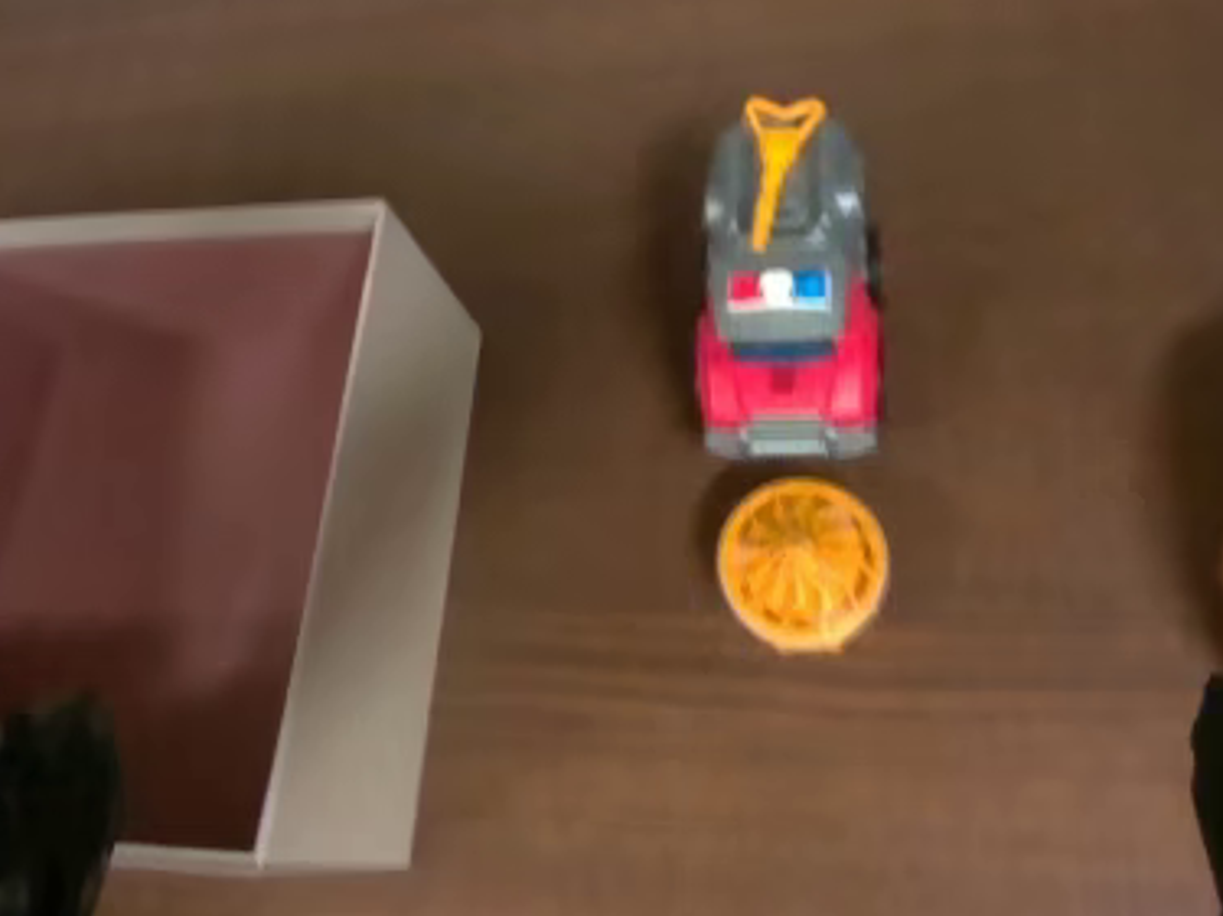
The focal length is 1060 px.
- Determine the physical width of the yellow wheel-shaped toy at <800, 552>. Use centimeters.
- Around 5.1 cm
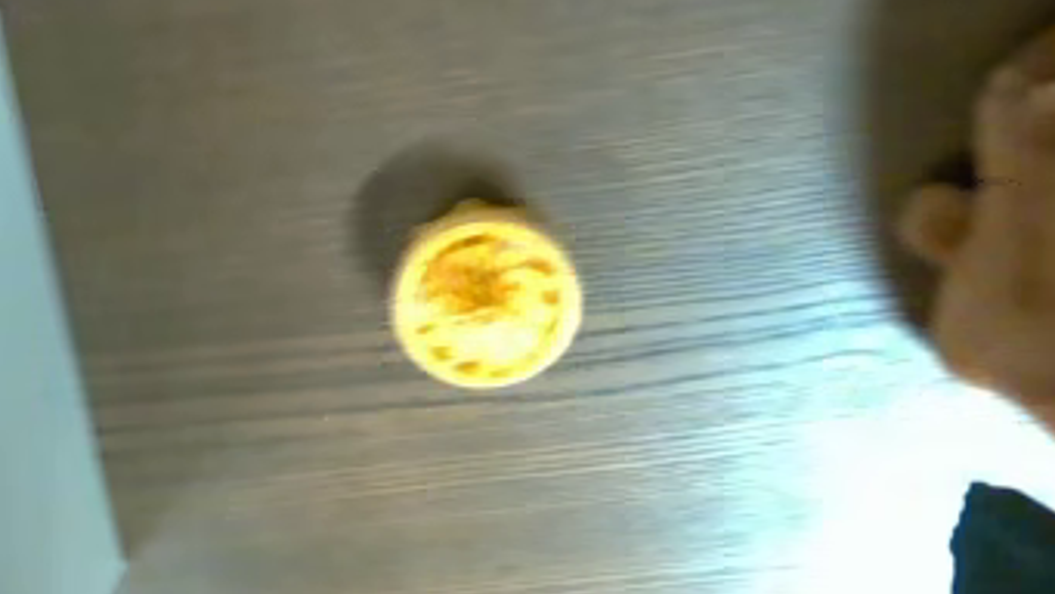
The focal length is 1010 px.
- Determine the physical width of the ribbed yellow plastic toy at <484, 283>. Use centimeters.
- Around 5.4 cm
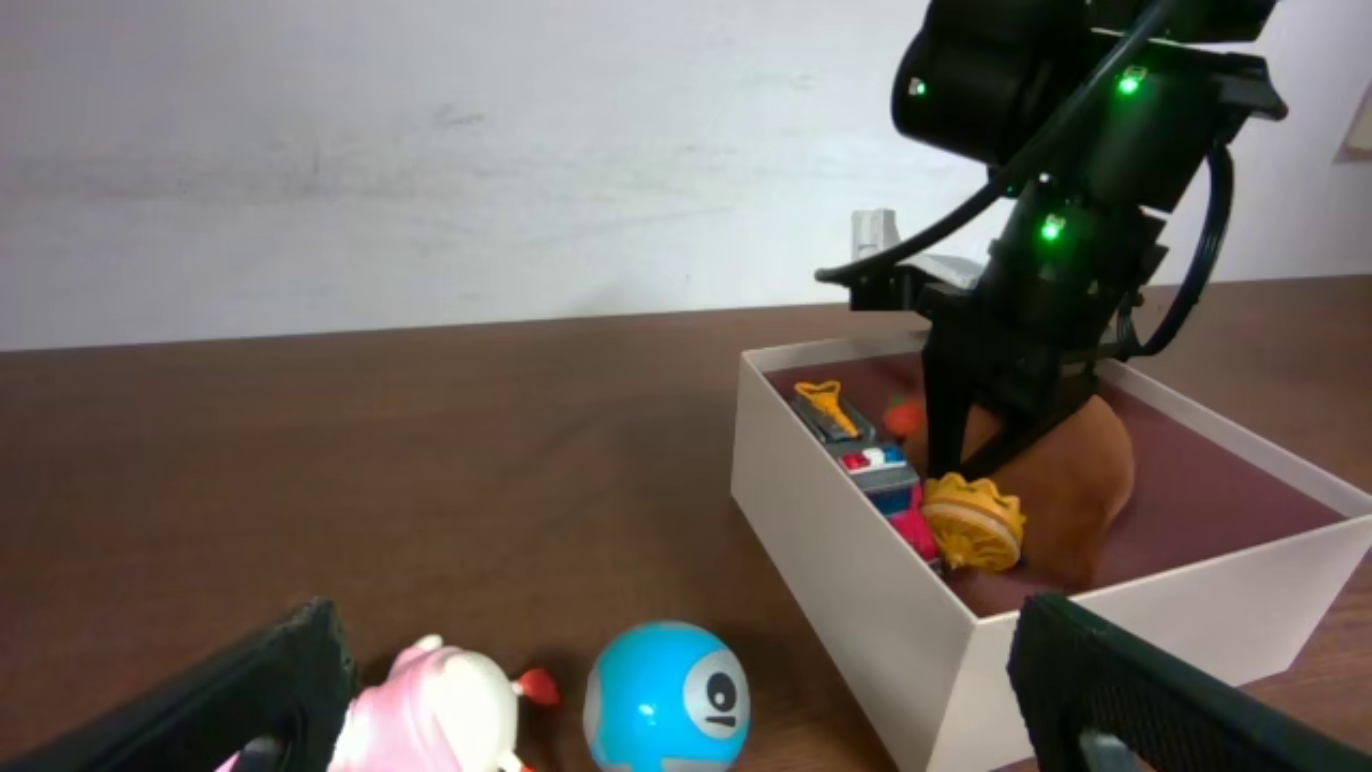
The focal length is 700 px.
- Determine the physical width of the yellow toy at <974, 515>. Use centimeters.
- Around 4.5 cm
